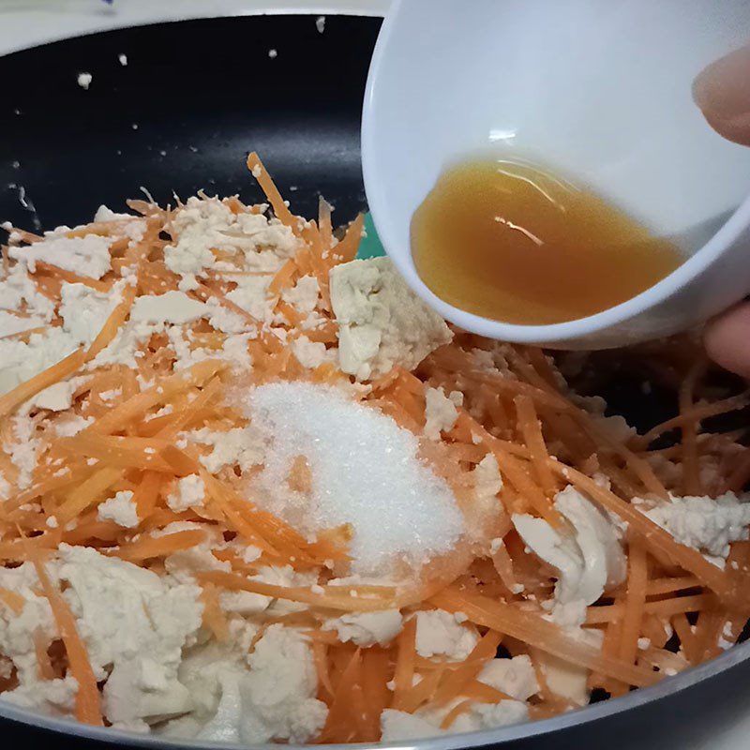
### What's the distance to the crumbled tofu at (130, 631) from the camera position? Spell it out.
eleven inches

### What's the camera depth reading for the pile of white sugar? Spell it out.
twelve inches

